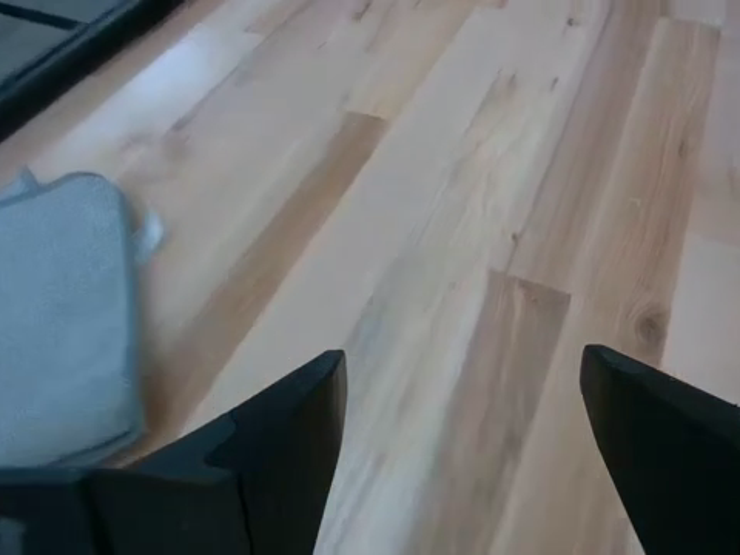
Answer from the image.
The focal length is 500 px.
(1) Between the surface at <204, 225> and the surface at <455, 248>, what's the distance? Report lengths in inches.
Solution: 5.3 inches
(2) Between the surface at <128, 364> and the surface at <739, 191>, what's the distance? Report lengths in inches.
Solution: 12.3 inches
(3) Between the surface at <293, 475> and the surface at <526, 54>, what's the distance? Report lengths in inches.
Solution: 13.5 inches
